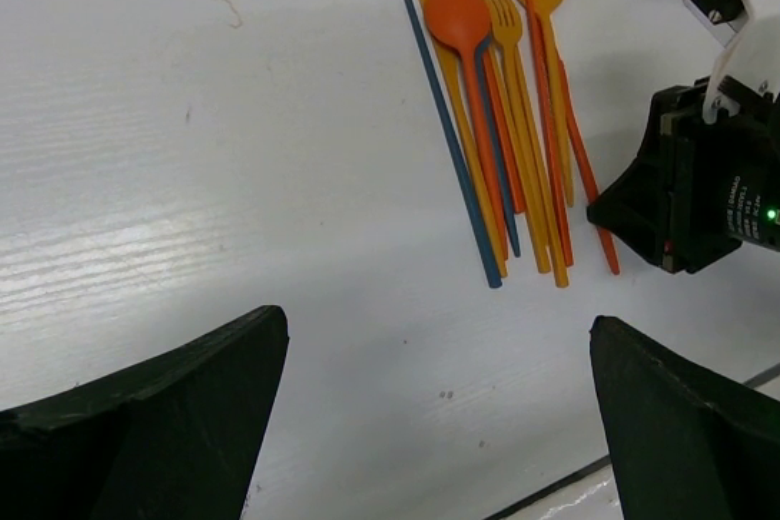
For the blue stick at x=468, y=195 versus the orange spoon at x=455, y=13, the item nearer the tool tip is the blue stick.
